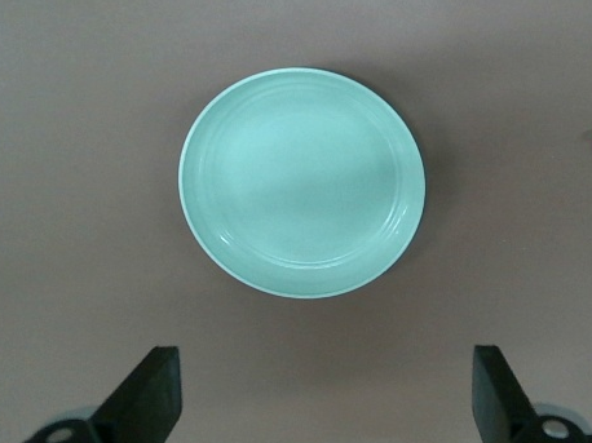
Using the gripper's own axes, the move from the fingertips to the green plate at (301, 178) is 3.9 cm left, 3.0 cm up and 26.3 cm forward.
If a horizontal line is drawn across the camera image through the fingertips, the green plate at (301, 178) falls above it.
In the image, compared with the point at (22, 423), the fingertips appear higher.
